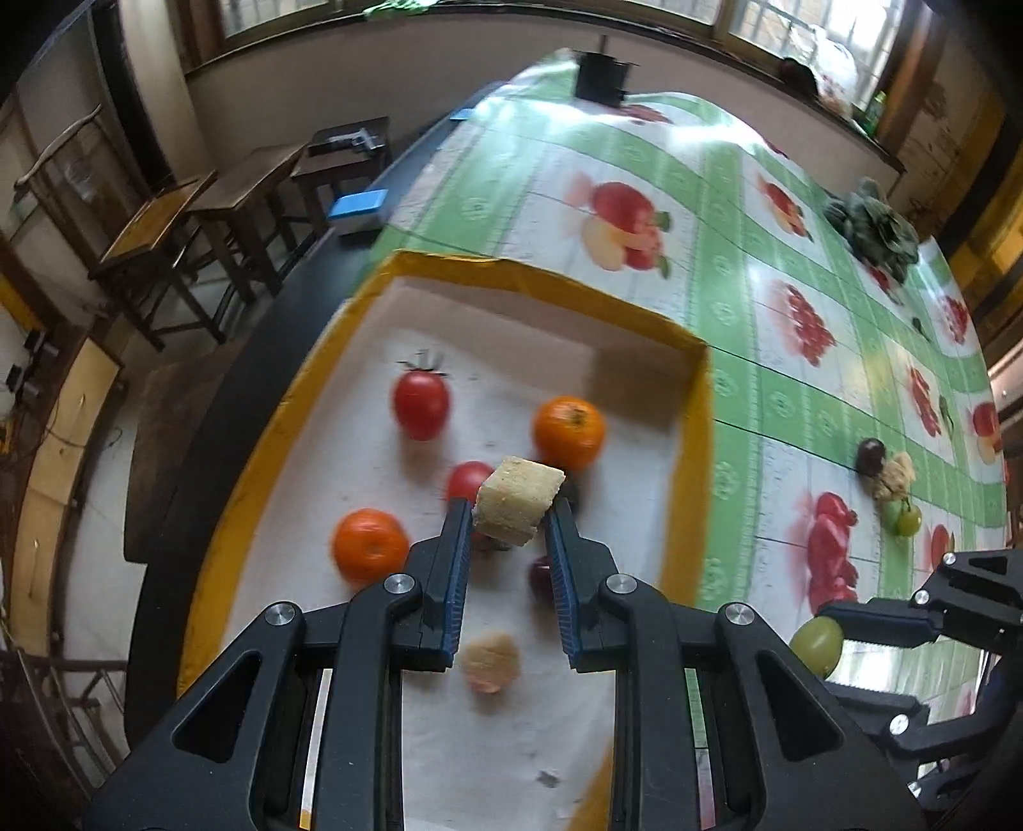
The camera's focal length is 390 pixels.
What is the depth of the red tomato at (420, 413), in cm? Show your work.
True size ~ 3.3 cm
Opposite edges: (420, 369), (420, 440)
Apparent size = 440 - 369 = 71 px
Depth = focal length * true size / apparent size = 390 * 3.3 / 71 = 18.1 cm
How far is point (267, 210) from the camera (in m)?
1.175
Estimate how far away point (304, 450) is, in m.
0.183
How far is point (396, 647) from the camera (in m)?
0.065
